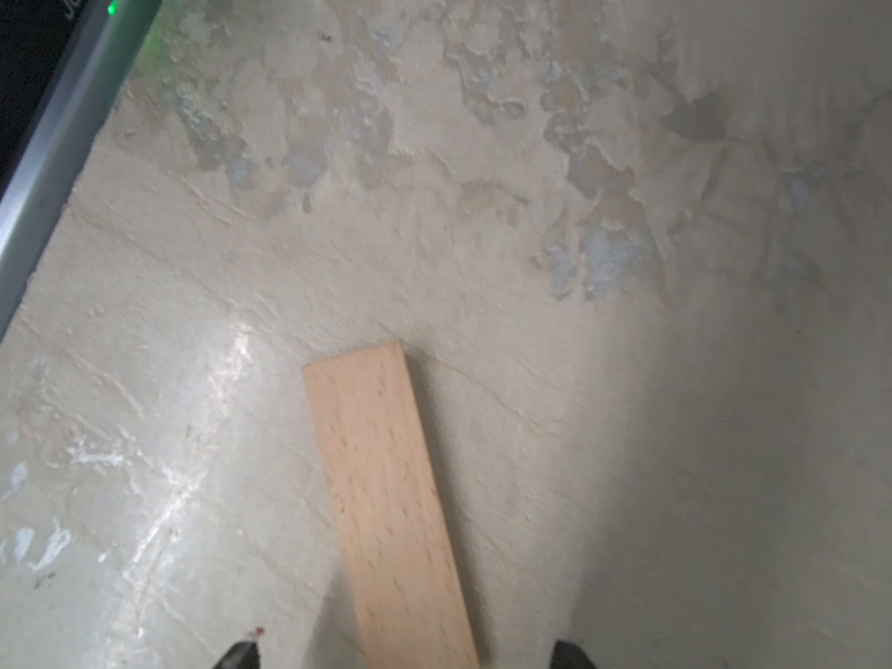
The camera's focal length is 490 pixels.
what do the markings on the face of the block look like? It has small, short darker flecks scattered over its face.
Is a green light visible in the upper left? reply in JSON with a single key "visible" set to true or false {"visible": true}
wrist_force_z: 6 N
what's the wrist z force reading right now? 6 N
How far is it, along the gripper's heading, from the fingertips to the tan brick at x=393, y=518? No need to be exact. 26 mm
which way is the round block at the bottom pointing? It's not round, it's a rectangular block.
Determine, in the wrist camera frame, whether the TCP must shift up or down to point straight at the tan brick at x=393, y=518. up
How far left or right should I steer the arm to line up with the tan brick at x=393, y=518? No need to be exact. 1 mm to the left
